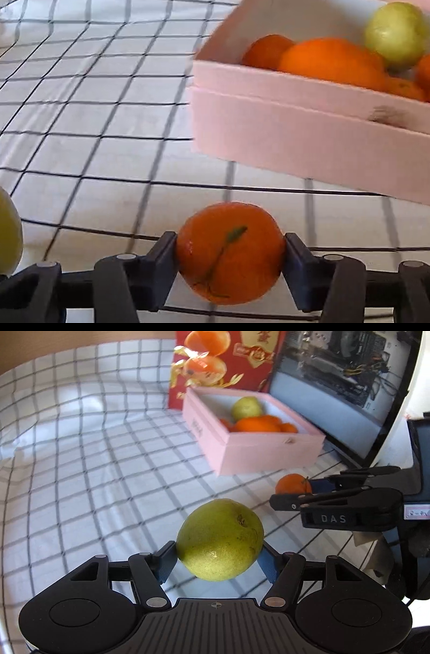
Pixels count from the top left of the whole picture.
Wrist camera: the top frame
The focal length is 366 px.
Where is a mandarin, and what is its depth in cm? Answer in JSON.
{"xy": [230, 253], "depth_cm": 11.1}
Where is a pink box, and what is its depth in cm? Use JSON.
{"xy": [351, 137], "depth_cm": 18.5}
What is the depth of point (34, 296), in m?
0.069
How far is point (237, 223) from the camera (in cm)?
11.7
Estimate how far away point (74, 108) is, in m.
0.275
